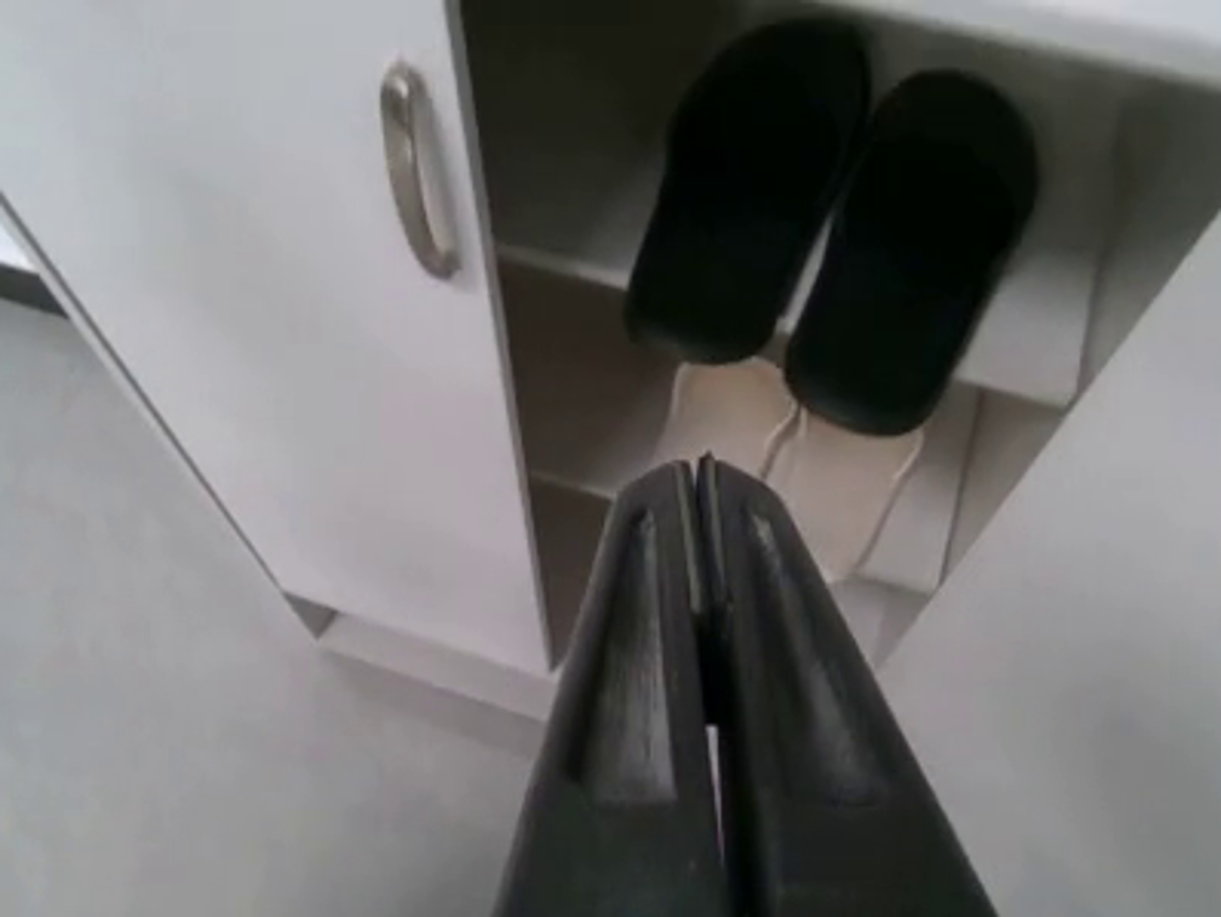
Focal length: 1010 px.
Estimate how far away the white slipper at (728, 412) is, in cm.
76.4
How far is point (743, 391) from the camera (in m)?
0.75
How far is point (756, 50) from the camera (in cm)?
59.2
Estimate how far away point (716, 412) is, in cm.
74.9
